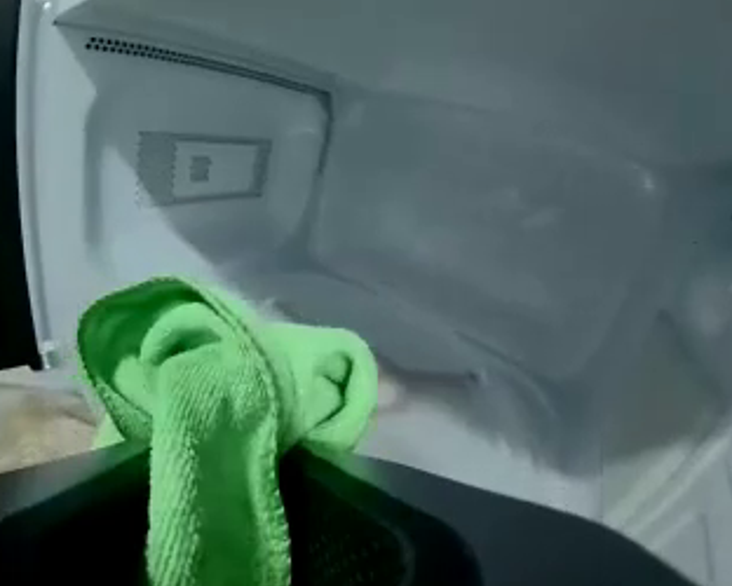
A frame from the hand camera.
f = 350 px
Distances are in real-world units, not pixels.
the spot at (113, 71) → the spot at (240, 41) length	9 centimeters
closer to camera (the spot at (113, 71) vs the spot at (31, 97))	The spot at (31, 97)
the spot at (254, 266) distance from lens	32 centimeters
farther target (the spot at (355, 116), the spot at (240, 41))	The spot at (355, 116)
